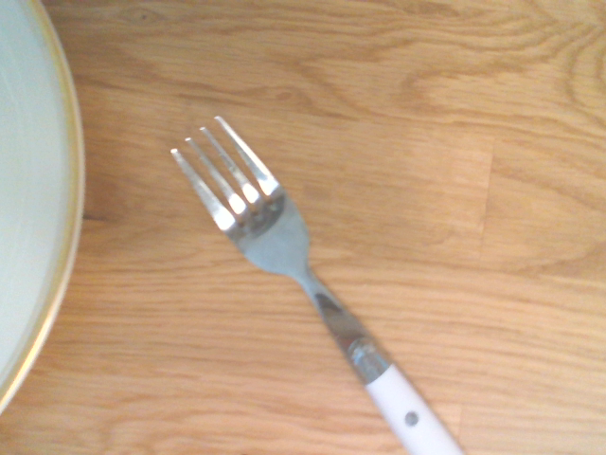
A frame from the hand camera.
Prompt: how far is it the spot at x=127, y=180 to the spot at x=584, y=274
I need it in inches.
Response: about 7.0 inches

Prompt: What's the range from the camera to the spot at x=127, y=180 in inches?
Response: about 8.4 inches

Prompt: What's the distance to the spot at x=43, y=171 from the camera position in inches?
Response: about 7.8 inches

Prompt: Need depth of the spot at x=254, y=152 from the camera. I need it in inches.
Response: about 8.6 inches

